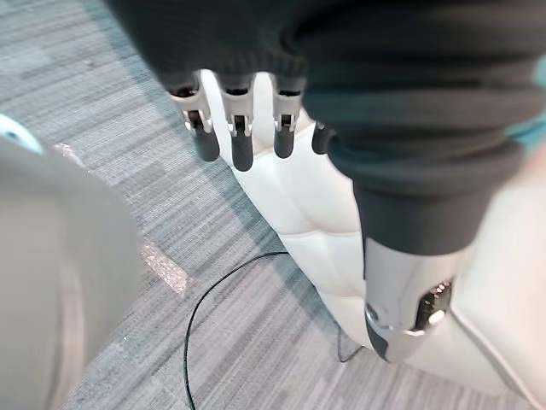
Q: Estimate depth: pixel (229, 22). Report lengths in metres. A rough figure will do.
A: 0.06 m
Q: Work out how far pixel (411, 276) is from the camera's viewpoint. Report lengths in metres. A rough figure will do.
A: 0.07 m
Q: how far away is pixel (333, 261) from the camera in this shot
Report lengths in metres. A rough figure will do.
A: 0.53 m
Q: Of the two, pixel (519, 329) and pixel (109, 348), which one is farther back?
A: pixel (109, 348)
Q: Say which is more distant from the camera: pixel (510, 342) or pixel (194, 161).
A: pixel (194, 161)
